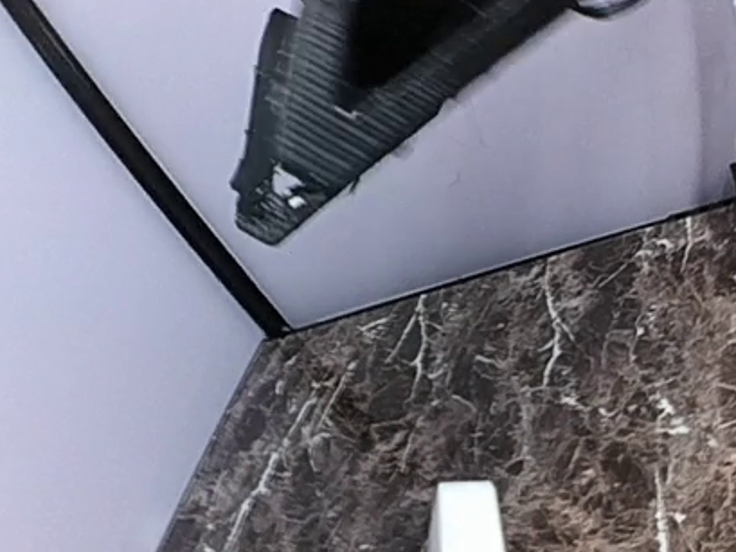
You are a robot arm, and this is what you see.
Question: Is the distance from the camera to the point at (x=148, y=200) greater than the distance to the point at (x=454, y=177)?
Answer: yes

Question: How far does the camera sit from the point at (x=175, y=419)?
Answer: 819 mm

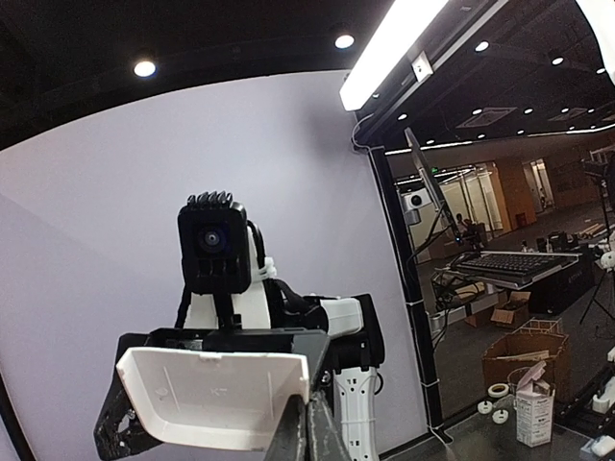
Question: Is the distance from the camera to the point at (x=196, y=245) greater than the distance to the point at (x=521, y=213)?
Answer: no

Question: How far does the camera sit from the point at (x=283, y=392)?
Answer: 92 mm

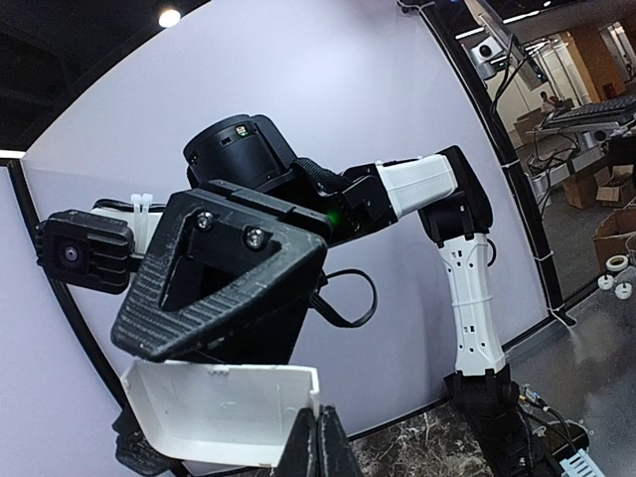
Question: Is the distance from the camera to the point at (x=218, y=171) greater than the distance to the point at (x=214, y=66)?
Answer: no

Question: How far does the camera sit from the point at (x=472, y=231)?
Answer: 403 mm

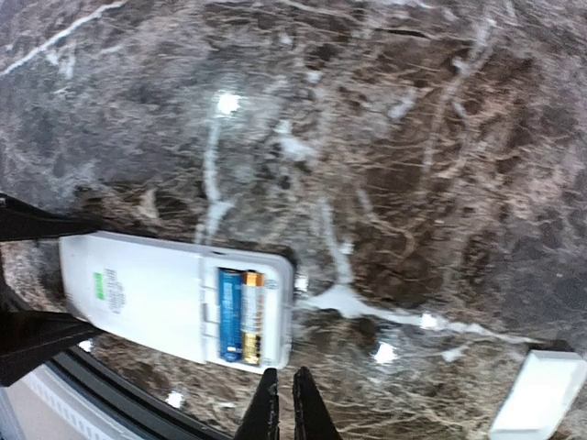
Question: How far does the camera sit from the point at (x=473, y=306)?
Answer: 113 mm

